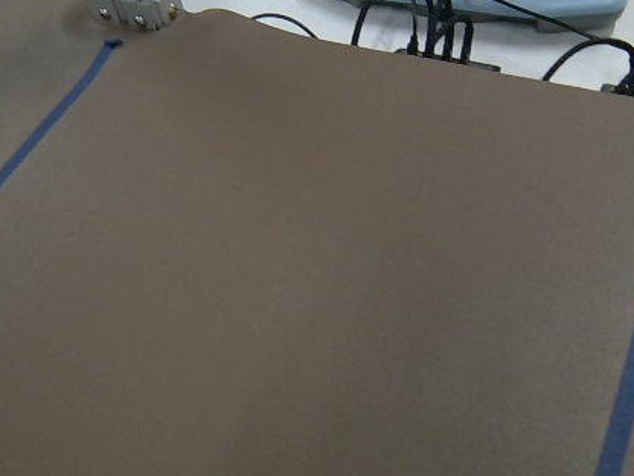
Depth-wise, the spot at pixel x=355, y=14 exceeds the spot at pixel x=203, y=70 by 18 cm.
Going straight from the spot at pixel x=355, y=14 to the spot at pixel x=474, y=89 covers 26 cm.
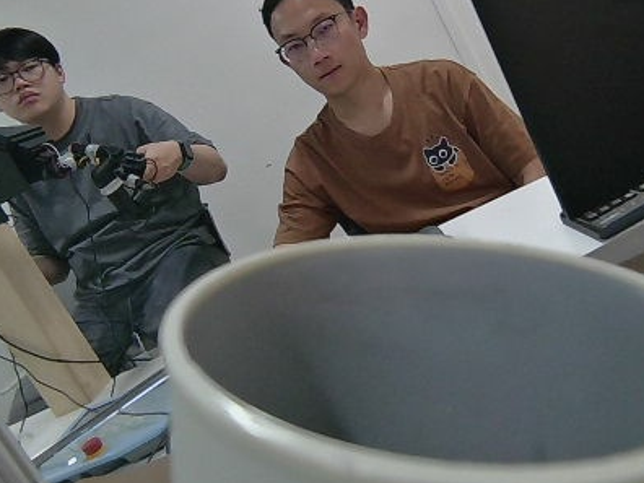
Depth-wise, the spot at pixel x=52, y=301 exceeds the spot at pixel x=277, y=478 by 149 cm.
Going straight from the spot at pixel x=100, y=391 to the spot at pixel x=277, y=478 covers 158 cm.
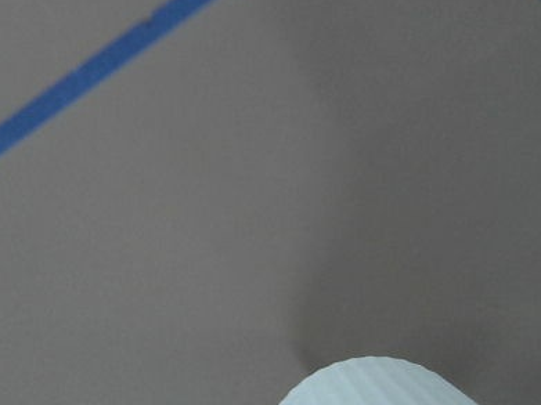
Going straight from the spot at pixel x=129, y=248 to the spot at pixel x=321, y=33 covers 12 cm.
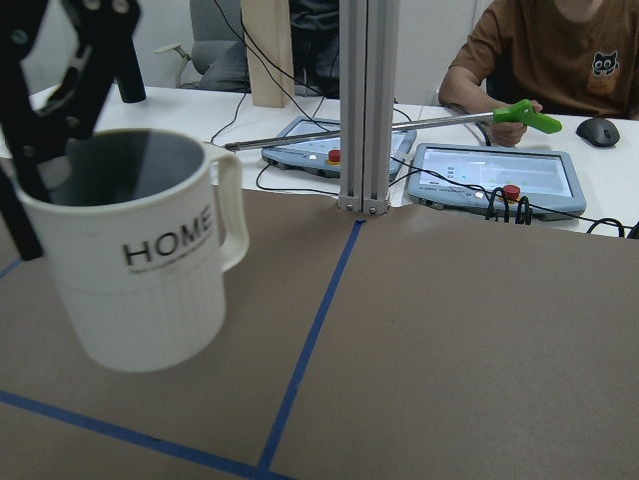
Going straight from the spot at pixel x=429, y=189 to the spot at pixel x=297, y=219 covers 31 cm.
